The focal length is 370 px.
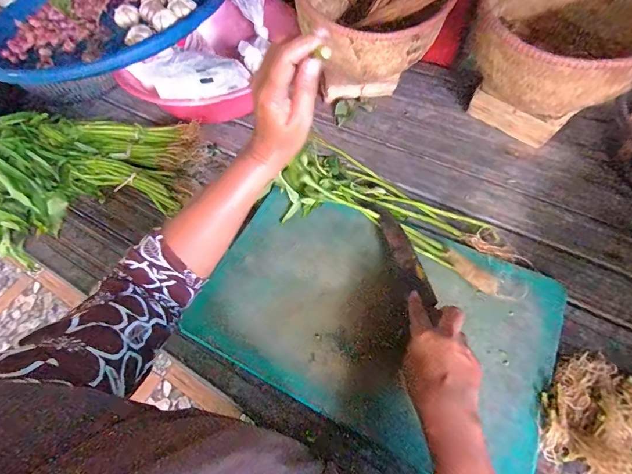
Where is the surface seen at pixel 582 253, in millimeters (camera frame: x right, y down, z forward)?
(383, 24, 561)

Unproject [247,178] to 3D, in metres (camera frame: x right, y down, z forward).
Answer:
(-0.073, -0.062, 0.380)

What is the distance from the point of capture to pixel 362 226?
557 millimetres

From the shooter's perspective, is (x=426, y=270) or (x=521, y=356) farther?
(x=426, y=270)

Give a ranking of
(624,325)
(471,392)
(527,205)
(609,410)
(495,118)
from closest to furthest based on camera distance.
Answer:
(471,392) → (609,410) → (624,325) → (527,205) → (495,118)

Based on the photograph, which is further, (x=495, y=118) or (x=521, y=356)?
(x=495, y=118)

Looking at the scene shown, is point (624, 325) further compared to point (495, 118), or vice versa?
point (495, 118)

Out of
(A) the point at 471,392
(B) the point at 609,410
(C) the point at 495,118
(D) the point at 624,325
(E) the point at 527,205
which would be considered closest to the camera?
(A) the point at 471,392

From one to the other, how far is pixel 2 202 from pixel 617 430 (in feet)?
2.98

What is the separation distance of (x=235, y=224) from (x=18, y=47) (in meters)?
0.64

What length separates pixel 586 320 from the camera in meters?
0.49

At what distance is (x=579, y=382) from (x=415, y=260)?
8.95 inches

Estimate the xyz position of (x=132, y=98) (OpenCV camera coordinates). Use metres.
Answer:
(-0.420, -0.316, 0.805)

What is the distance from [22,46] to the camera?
0.66 meters

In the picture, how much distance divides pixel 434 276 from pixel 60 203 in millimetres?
631

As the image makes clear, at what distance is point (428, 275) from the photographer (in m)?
0.53

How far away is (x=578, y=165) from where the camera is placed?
25.32 inches

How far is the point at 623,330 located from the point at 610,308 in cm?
3.0

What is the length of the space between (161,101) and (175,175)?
12.7 cm

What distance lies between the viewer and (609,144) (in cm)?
63.9

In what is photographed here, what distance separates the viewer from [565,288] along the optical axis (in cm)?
51.6

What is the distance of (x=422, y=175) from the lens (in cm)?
63.2

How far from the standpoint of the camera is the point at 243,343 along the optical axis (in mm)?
486
